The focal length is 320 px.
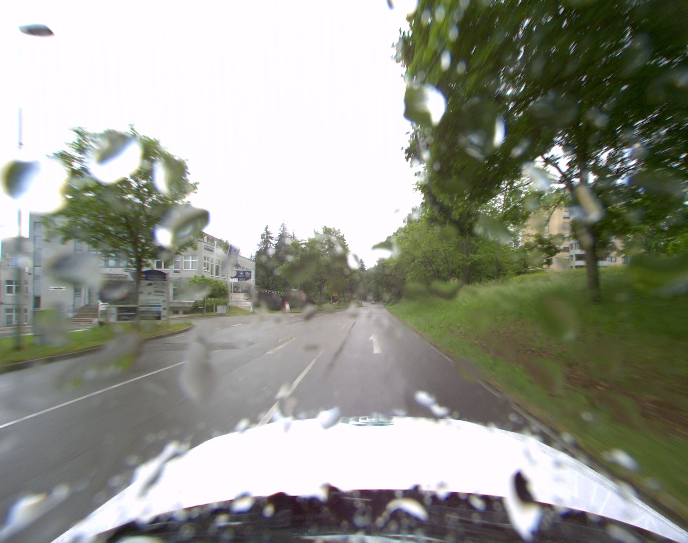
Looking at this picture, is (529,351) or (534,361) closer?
(534,361)

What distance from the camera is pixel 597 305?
33.7 ft

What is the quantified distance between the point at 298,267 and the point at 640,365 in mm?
38550

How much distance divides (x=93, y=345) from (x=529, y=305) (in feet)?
50.8

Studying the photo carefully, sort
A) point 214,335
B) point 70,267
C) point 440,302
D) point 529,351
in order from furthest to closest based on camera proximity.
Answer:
point 70,267 > point 440,302 > point 214,335 > point 529,351

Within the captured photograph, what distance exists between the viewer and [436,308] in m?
25.7

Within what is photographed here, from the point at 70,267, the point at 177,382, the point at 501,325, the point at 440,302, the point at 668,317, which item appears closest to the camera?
the point at 177,382

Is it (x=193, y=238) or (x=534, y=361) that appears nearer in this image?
(x=534, y=361)

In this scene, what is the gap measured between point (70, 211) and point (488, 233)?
28962 millimetres

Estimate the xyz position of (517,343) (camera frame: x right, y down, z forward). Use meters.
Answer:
(5.45, 2.23, 9.51)

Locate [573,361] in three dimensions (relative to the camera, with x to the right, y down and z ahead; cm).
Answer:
(514, 199, 672)

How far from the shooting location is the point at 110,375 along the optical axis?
6728 mm

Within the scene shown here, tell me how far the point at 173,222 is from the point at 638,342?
48.9 ft

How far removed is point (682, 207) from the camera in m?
12.6

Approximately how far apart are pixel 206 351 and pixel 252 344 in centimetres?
159

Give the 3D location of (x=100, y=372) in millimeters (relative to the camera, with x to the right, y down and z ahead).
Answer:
(-5216, 2161, 7046)

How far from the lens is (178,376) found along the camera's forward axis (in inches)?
257

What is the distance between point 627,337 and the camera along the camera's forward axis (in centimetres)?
646

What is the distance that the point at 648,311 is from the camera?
742 cm

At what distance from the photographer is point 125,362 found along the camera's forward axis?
8083 mm

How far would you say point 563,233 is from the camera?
50.6 feet

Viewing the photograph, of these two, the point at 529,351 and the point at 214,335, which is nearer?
the point at 529,351

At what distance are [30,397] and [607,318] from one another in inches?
477
